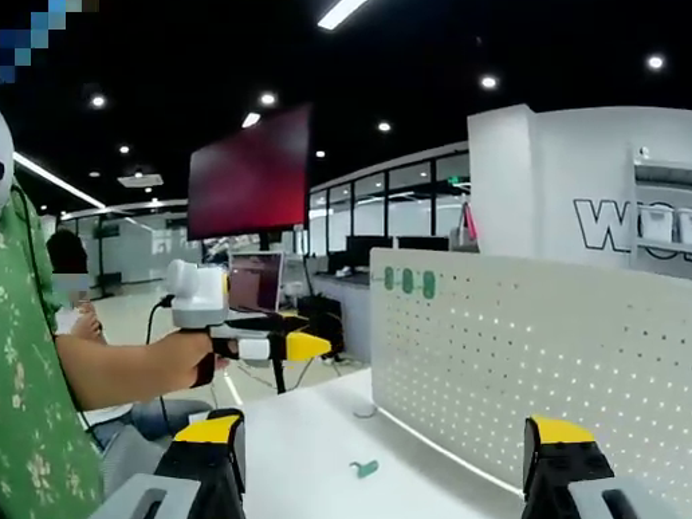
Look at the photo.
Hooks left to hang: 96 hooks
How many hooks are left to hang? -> There are 96 hooks left to hang.
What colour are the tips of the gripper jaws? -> Yellow and black.
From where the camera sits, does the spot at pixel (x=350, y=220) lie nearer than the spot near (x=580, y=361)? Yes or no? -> No.
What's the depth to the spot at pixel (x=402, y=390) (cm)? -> 51.3
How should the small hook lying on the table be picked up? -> Close the gripper gently around its body and lift it straight up from the table.
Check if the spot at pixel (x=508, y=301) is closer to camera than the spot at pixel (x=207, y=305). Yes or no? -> No.
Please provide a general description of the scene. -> The scene shows an indoor workspace with a white table and an upright perforated board. A person in a patterned top holds a handheld gripper device on the left, while another person is seated behind. A large screen, glass partitions and ceiling lights are visible in the background.
